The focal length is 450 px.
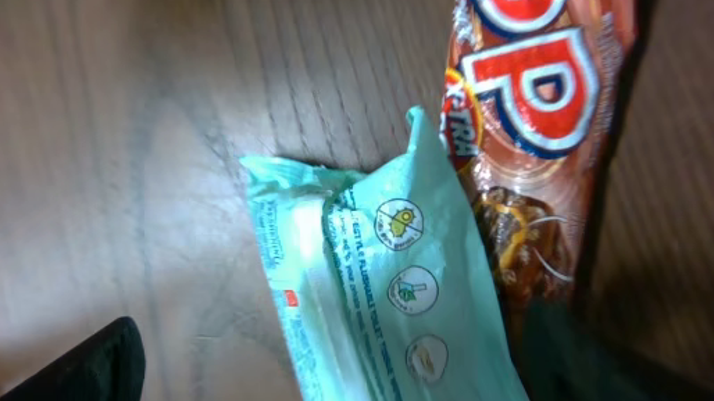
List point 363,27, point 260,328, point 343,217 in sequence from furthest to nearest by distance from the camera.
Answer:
point 260,328, point 363,27, point 343,217

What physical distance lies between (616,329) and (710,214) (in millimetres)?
41

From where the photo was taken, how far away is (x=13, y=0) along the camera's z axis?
198 millimetres

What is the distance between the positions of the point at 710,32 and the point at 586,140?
0.046m

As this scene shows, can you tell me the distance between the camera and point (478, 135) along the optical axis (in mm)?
127

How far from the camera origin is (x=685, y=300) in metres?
0.134

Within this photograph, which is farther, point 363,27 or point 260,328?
point 260,328

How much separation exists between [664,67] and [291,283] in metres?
0.120

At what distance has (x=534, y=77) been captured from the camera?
0.121 m

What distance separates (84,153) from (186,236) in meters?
0.066

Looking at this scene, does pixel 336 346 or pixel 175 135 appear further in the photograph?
pixel 175 135

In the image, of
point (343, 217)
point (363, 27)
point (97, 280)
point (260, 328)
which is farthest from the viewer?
point (97, 280)

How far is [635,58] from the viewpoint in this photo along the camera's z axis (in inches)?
5.19

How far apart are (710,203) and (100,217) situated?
219 millimetres

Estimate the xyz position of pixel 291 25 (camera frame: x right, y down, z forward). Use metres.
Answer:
(-0.024, -0.064, 0.160)

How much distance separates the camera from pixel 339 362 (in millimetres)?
121

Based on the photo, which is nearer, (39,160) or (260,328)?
(260,328)

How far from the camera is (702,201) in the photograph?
0.131 meters

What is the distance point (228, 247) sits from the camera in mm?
175

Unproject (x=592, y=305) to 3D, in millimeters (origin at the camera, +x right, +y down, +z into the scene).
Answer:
(69, 31, 141)

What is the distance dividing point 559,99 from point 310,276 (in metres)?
0.080

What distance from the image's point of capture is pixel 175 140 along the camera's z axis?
0.178 metres

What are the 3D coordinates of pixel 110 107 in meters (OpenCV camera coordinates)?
(-0.107, -0.040, 0.186)
